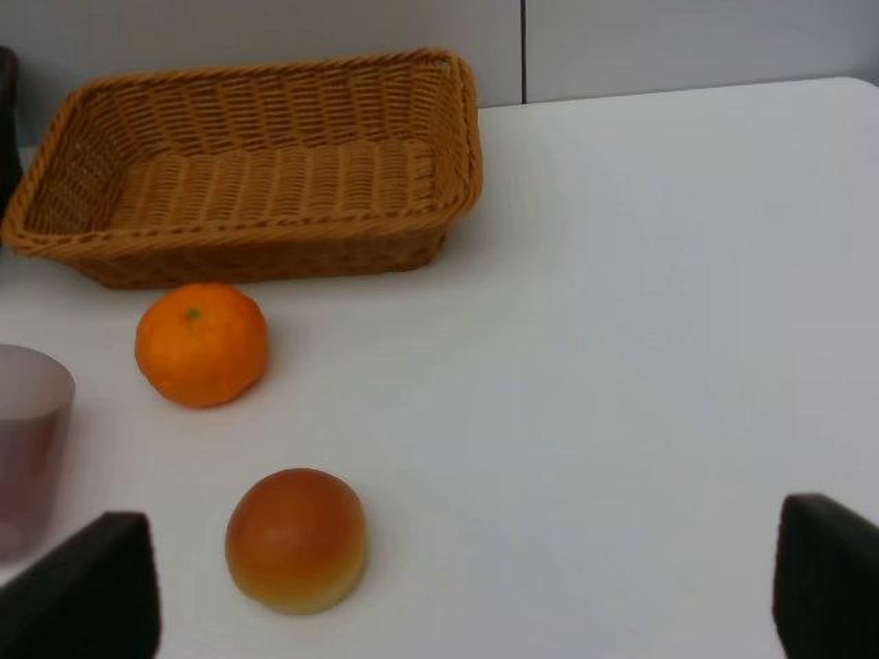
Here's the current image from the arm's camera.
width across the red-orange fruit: 0.06 m.
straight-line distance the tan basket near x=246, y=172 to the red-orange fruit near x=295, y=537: 0.31 m.
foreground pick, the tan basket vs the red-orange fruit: The red-orange fruit.
